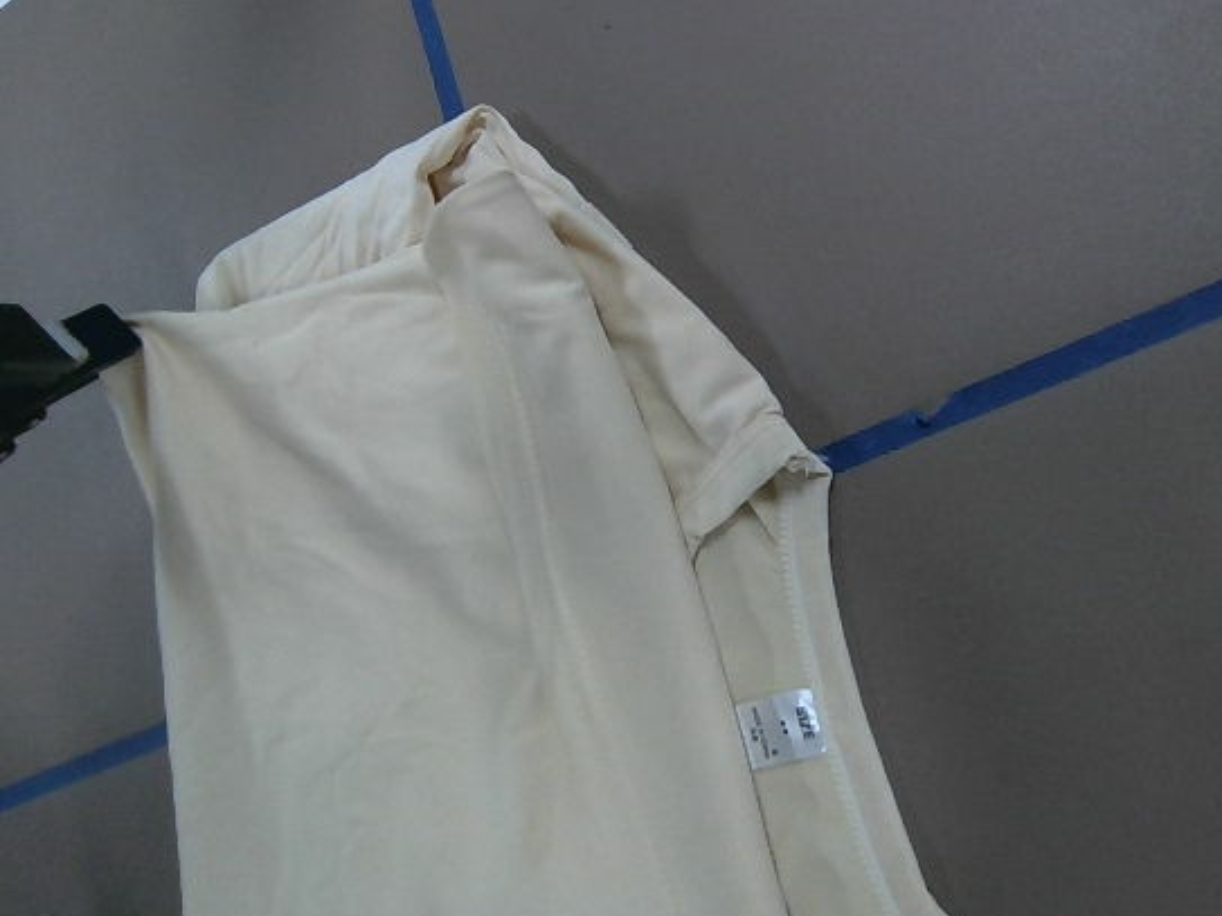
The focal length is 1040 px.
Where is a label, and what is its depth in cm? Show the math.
Location: (782, 730)
Endpoints: (743, 739), (817, 719)
Span in pixels = √((817 − 743)² + (739 − 719)²) = 77 px
Actual span ≈ 2.5 cm
Depth = focal length × actual span ÷ span in pixels = 1040 × 2.5 ÷ 77 = 33.8 cm
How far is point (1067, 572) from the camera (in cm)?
30.2
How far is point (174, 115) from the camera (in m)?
0.492
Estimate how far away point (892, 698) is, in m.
0.318
